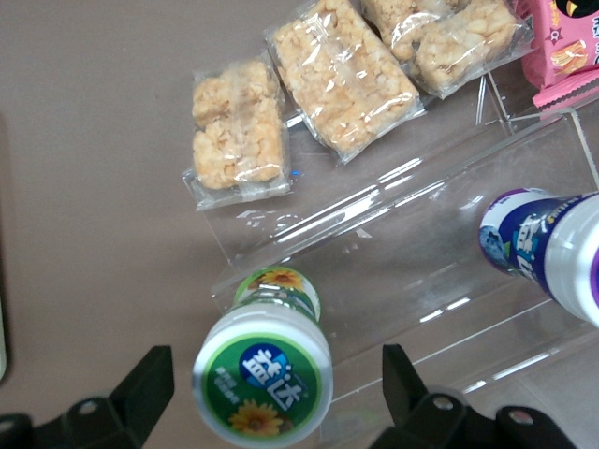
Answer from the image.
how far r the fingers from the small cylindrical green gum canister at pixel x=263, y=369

About 2.2cm.

